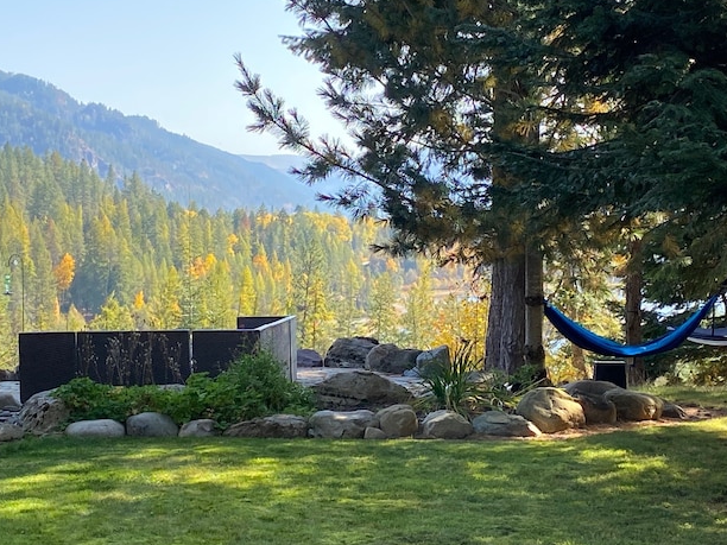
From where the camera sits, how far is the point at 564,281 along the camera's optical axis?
12.9 metres

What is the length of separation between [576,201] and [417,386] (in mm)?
3804

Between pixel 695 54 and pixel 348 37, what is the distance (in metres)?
3.86

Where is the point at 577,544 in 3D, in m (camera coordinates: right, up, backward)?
(0.77, -0.97, -2.80)

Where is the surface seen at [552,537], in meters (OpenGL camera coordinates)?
(0.70, -0.98, -2.88)

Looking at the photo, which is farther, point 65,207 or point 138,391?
point 65,207

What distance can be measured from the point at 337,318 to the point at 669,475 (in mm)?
39642

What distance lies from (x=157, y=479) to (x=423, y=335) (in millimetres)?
32233

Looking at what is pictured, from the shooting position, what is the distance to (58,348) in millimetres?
7174

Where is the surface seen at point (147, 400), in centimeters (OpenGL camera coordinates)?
(-145, -86, -527)

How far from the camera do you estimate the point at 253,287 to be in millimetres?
50588

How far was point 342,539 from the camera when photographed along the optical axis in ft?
9.36

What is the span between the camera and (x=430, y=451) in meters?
4.45

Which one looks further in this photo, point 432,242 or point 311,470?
point 432,242

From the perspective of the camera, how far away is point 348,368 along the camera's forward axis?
10862 millimetres

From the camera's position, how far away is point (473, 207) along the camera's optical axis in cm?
660

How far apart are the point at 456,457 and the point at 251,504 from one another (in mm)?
1364

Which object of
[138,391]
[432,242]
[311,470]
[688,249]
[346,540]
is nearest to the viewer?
[346,540]

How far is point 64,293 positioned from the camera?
2326 inches

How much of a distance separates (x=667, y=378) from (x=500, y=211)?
25.8 feet

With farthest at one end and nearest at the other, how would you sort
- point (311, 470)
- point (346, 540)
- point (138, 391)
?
point (138, 391), point (311, 470), point (346, 540)

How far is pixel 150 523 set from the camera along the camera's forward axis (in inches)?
121

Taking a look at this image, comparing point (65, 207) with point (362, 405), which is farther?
point (65, 207)
